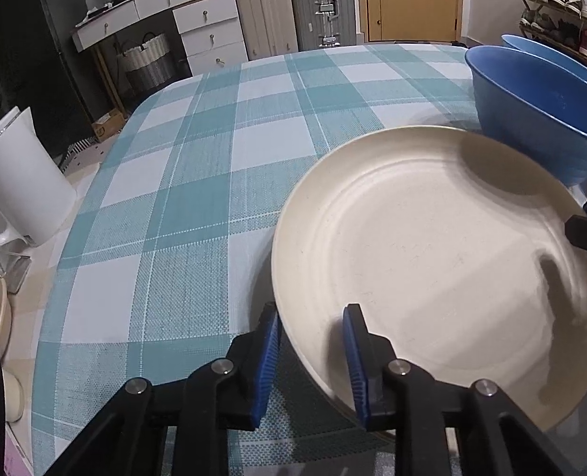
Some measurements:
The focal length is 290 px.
Of pixel (258, 44) and pixel (355, 306), the one farther from the camera is pixel (258, 44).
Along the camera's viewing axis, pixel (482, 31) is 1.883 meters out.
The direct distance between pixel (355, 306) and pixel (478, 24) works out to 3.400 meters.
Measured from the camera, the farther of pixel (407, 47) and pixel (478, 171) is pixel (407, 47).
